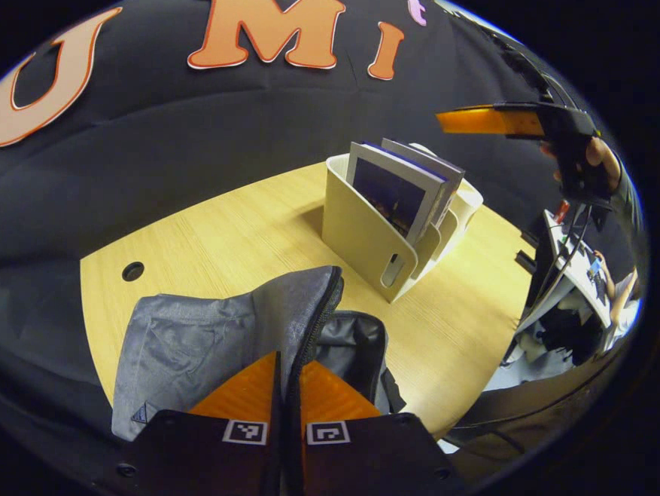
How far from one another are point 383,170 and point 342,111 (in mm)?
471

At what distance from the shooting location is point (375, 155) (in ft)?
1.120

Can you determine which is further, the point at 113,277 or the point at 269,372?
the point at 113,277

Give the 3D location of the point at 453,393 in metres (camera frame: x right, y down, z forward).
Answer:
(0.225, 0.264, 0.295)

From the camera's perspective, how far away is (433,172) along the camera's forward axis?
30.7cm

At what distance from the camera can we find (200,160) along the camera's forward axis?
47.5 cm

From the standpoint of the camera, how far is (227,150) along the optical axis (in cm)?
51.0

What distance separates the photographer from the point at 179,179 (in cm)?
47.3

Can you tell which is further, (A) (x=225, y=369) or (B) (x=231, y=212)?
(B) (x=231, y=212)

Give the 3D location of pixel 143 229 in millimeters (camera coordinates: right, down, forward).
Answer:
(-472, -62, 481)

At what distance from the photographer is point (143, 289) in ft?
1.177

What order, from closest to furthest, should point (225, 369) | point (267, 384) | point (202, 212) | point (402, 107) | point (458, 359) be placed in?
point (267, 384)
point (225, 369)
point (458, 359)
point (202, 212)
point (402, 107)

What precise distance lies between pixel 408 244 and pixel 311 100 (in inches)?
20.45

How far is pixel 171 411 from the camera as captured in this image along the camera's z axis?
5.0cm

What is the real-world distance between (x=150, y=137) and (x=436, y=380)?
0.734 meters

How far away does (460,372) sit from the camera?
326 mm

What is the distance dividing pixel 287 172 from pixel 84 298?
702 mm

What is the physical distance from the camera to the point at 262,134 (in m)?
0.542

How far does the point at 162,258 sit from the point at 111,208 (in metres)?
0.200

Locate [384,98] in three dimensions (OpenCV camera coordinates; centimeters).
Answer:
(24.0, -63.2, 73.1)

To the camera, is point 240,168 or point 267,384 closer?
point 267,384

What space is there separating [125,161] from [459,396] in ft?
2.651

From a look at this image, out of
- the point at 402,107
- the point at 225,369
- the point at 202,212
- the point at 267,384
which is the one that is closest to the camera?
the point at 267,384
